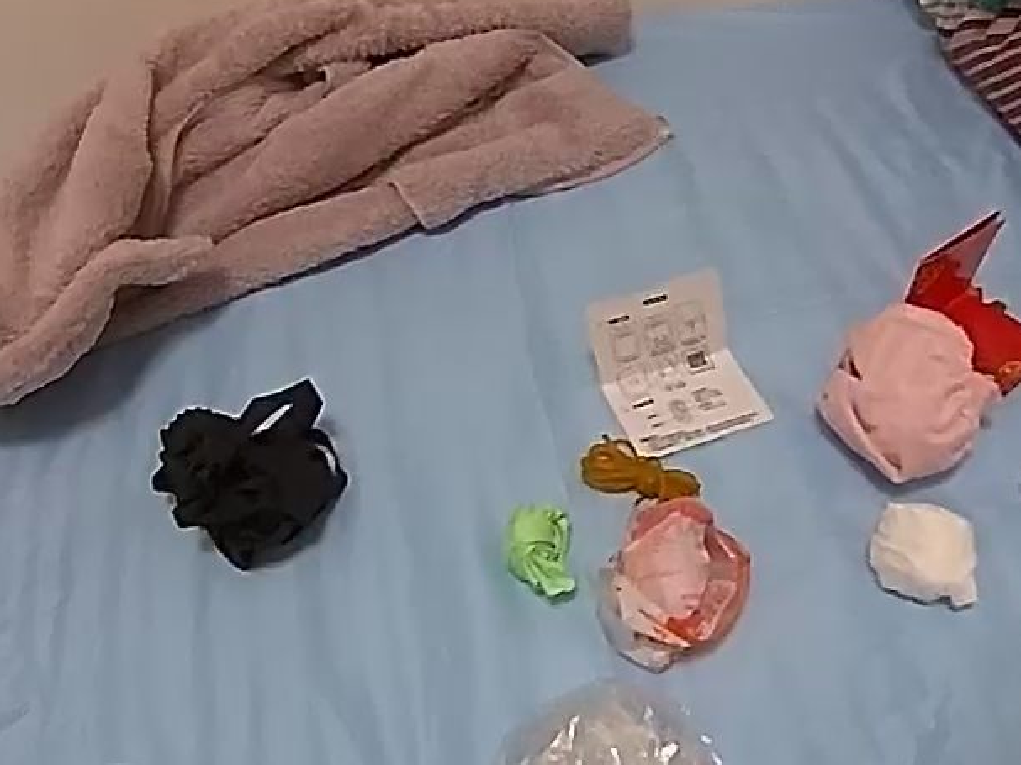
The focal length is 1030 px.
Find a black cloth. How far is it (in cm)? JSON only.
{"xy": [249, 474], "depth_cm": 55.4}
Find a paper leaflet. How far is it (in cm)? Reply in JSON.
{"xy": [678, 377], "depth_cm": 65.1}
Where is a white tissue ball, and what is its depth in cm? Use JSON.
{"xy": [922, 553], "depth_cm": 52.4}
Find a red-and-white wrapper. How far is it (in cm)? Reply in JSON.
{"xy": [675, 584], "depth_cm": 50.0}
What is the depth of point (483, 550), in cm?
58.5
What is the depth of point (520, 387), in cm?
65.7
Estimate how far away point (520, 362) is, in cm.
67.0
